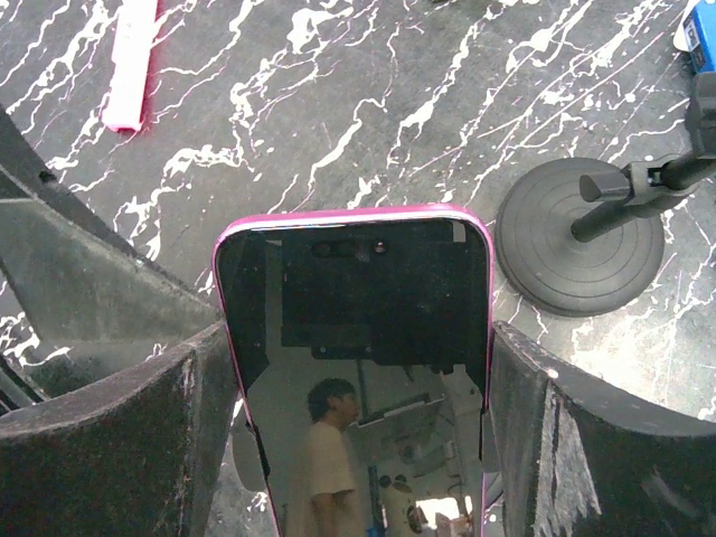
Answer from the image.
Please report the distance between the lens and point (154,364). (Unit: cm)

10.6 cm

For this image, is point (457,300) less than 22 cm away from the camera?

yes

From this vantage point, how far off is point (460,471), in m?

0.148 m

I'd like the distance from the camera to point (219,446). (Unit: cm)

12.5 cm

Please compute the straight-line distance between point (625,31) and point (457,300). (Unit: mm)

345 mm

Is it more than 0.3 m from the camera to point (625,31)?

yes

